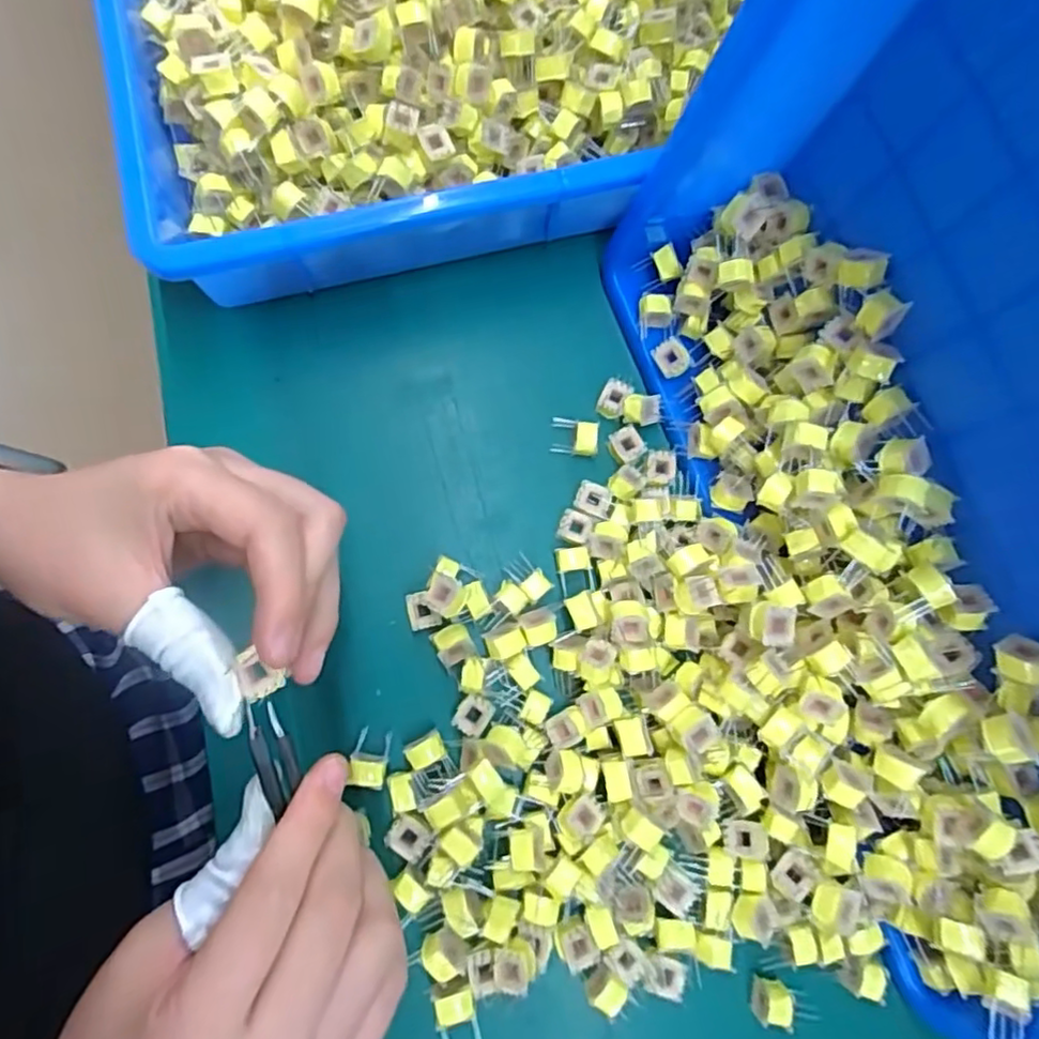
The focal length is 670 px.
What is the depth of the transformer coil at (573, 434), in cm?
32.7
